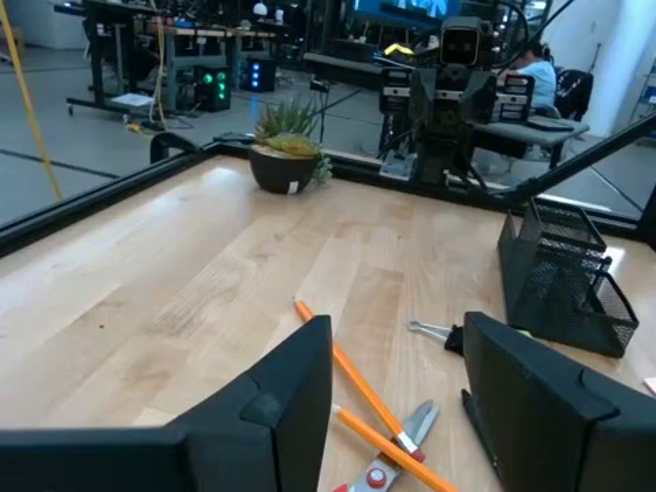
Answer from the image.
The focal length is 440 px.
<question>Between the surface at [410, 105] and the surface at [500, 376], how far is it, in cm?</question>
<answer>about 50.2 cm</answer>
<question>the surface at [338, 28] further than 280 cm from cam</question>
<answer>no</answer>
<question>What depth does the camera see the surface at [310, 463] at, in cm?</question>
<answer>about 7.8 cm</answer>
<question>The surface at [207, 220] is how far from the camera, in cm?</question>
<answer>about 53.2 cm</answer>
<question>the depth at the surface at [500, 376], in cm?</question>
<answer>about 8.1 cm</answer>
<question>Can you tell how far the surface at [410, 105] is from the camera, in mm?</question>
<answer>about 538 mm</answer>
